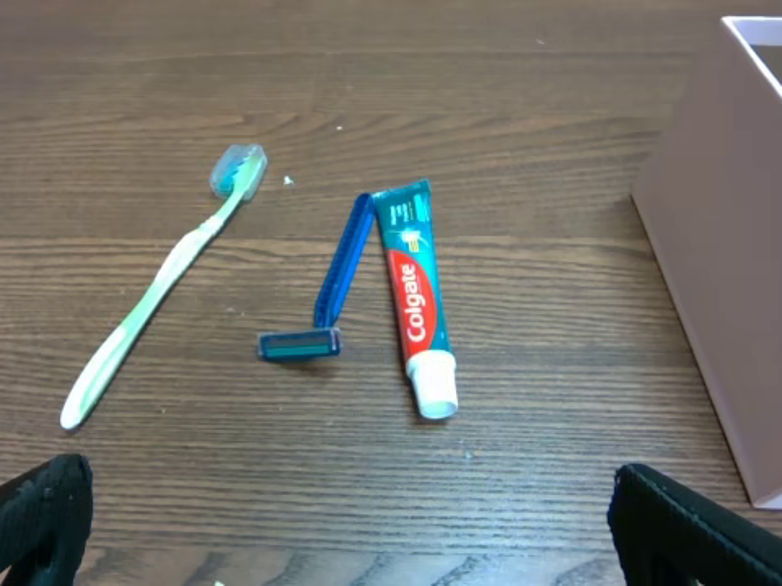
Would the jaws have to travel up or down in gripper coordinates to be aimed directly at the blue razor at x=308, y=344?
down
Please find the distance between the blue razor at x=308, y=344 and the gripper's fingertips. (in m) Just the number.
0.147
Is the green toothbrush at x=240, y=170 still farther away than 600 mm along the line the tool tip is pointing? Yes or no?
no
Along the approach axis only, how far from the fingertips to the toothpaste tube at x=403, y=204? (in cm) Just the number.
21.6
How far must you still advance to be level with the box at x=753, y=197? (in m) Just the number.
0.134
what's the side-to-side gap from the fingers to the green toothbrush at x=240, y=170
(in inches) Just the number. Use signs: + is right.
-2.7
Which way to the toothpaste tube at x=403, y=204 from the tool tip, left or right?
right
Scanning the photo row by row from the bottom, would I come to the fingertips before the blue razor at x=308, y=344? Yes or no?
yes
